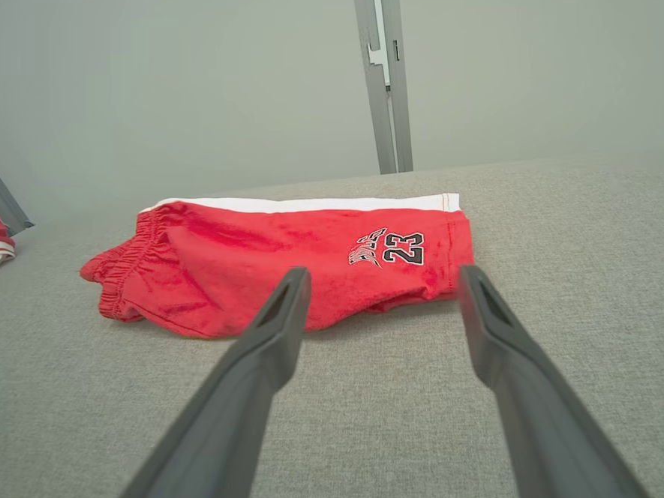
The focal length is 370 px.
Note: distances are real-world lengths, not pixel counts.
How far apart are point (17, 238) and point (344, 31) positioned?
633 mm

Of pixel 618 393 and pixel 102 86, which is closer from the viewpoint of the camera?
pixel 618 393

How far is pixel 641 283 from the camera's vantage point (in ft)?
0.798

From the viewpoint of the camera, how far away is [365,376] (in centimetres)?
23.3

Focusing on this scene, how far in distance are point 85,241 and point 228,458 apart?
0.523 metres

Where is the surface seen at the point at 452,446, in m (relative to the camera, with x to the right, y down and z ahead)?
(0.064, 0.105, 0.191)

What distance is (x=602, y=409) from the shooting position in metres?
0.185

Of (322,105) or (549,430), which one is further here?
(322,105)

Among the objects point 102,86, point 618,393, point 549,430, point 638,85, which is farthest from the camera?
point 102,86

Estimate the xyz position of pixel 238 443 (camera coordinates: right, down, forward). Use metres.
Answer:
(-0.016, 0.034, 0.066)

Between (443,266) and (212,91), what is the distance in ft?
2.320

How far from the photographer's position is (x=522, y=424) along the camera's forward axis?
0.209 feet

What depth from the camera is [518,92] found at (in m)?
0.685

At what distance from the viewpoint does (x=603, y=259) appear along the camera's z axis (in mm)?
269

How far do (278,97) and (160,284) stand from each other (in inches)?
22.54

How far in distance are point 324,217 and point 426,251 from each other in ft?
0.355

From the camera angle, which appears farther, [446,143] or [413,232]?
[446,143]

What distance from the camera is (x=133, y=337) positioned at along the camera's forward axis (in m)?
0.313

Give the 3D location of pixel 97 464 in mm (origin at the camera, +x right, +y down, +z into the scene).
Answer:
(-142, 132, 235)

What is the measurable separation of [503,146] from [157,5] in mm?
732

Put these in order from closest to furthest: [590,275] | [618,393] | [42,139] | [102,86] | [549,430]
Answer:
[549,430] → [618,393] → [590,275] → [102,86] → [42,139]

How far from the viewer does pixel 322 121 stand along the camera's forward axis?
78.6 cm

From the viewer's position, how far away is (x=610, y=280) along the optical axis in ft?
0.824
